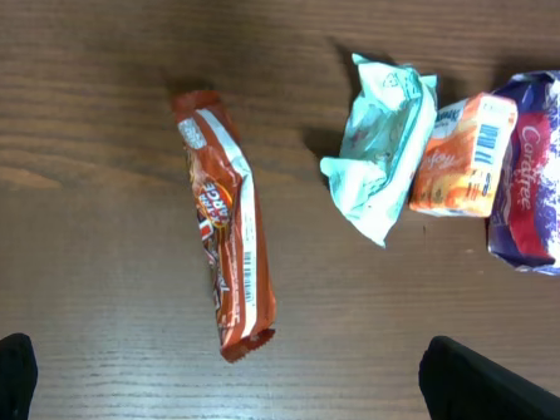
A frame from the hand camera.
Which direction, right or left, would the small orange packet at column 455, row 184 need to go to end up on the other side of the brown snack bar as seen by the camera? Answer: left
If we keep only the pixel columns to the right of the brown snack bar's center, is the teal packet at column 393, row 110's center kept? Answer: yes
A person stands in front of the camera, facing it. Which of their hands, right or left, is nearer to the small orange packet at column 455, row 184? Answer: left
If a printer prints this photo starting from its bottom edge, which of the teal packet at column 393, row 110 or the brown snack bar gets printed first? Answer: the brown snack bar
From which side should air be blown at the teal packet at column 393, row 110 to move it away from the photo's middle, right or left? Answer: left
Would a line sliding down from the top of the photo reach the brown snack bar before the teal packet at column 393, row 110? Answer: no
